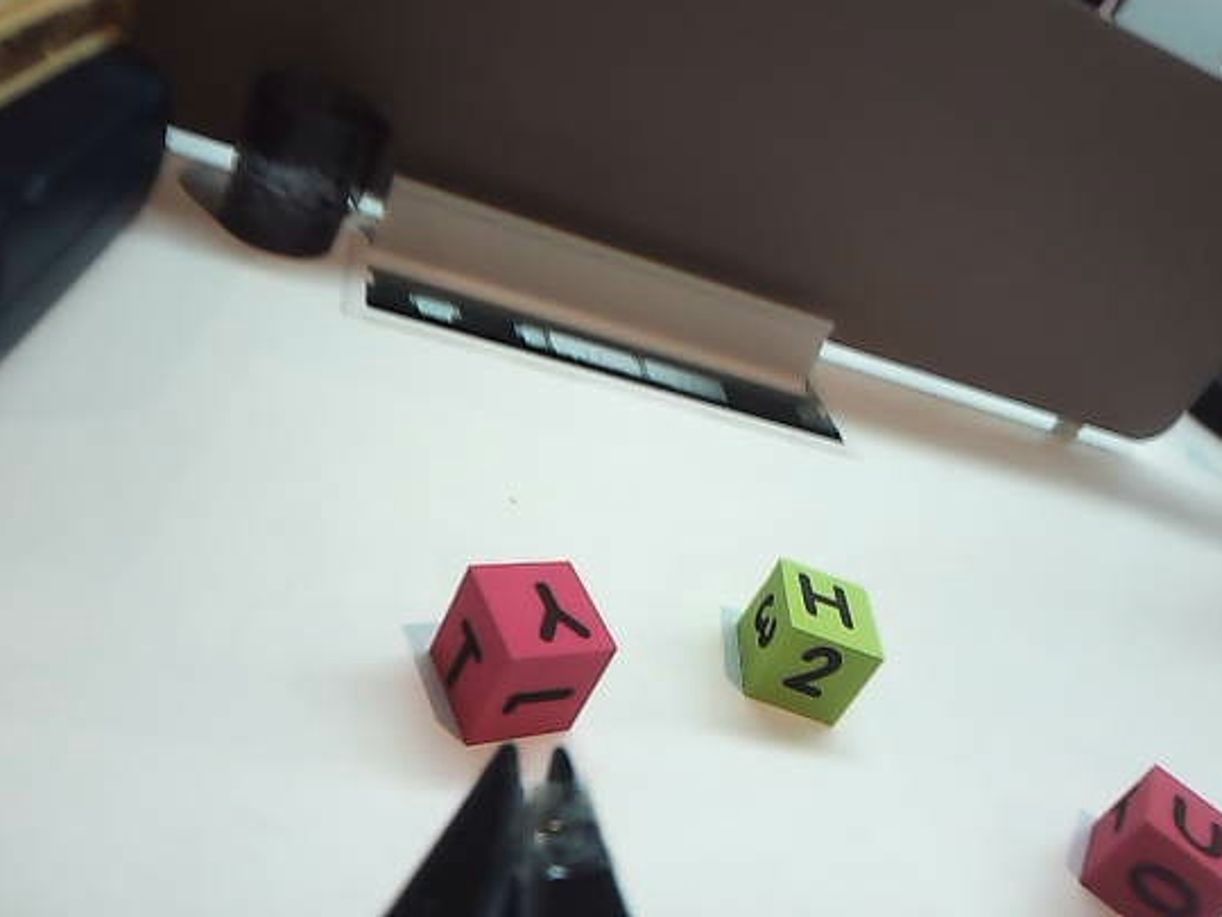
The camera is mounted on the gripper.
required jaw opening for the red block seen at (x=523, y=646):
8 centimeters
